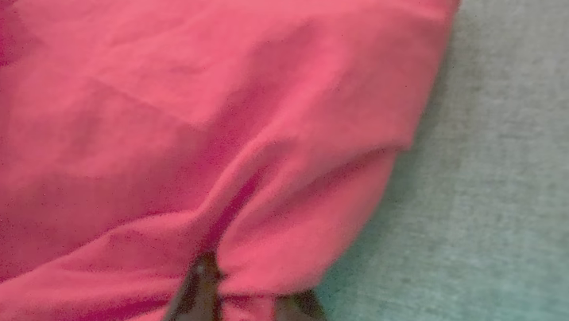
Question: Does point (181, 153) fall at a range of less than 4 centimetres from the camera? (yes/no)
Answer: No.

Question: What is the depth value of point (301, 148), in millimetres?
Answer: Approximately 86 millimetres.

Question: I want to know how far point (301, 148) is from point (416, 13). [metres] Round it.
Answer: Approximately 0.05 metres.

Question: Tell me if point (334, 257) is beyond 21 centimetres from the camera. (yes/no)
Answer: No.

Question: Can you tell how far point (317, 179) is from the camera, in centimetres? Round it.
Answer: Approximately 9 centimetres.

